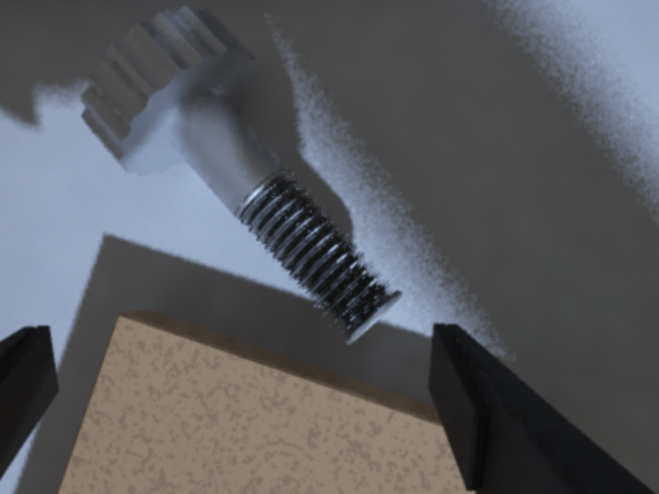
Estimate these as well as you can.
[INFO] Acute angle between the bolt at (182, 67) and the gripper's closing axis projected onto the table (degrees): 48 deg
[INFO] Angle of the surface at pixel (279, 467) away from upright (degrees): 90 deg
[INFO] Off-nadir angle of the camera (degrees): 6 deg
